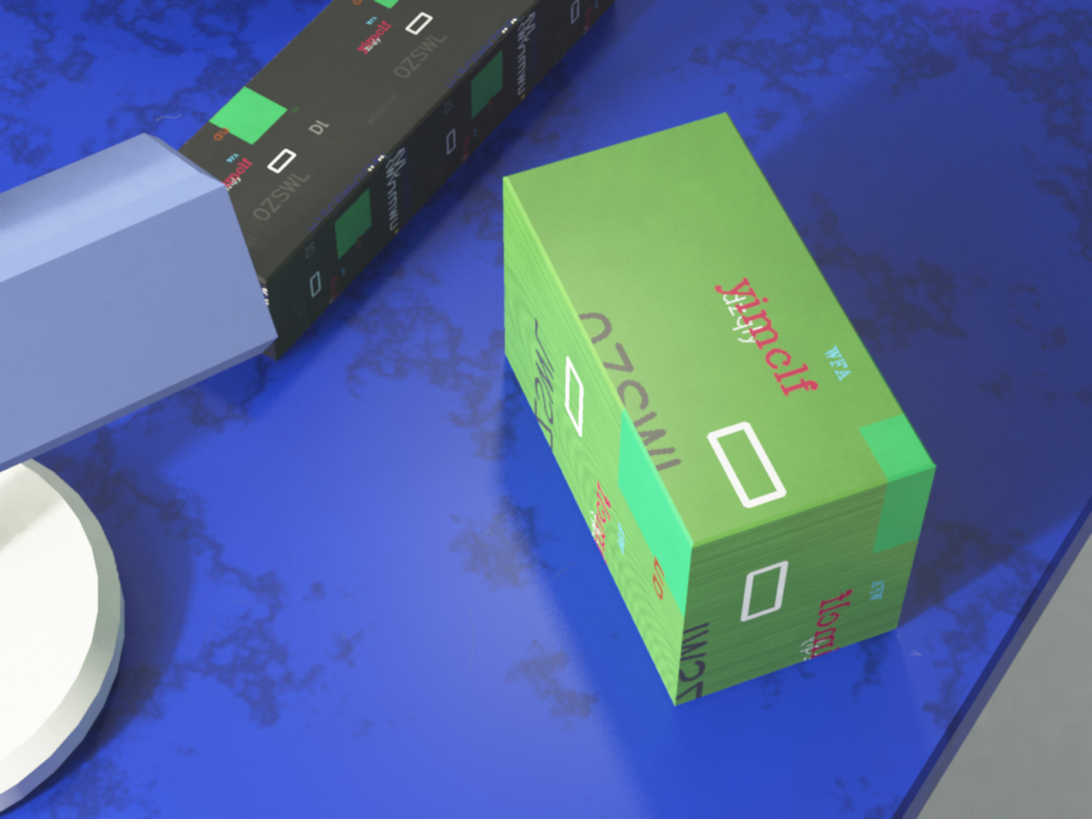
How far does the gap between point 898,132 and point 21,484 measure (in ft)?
0.929

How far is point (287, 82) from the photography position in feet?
2.281

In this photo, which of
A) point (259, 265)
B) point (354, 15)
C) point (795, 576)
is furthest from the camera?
point (354, 15)

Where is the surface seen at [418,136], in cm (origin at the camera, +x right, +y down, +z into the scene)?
(-3.6, -7.8, 69.0)

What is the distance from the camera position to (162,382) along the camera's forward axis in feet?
0.966

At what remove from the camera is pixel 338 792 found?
60.4 cm

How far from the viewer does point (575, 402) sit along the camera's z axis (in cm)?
62.2

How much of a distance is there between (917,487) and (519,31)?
213 mm

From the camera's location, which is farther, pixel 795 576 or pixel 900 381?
pixel 900 381

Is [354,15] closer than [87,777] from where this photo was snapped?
No

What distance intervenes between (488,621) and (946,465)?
134 millimetres

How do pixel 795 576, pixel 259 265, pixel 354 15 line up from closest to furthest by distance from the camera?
pixel 795 576
pixel 259 265
pixel 354 15

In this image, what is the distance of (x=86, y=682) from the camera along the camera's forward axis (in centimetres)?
60.4

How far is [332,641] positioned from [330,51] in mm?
179

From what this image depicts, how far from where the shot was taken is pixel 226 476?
0.660 meters

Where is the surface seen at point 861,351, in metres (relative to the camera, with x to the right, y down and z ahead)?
(0.077, -0.014, 0.590)

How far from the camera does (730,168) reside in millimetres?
624

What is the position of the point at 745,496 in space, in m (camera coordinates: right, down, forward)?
(0.047, 0.020, 0.565)

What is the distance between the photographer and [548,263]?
1.988 ft

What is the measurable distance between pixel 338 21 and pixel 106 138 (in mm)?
81

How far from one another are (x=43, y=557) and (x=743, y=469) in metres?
0.185

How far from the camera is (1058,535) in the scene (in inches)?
25.60
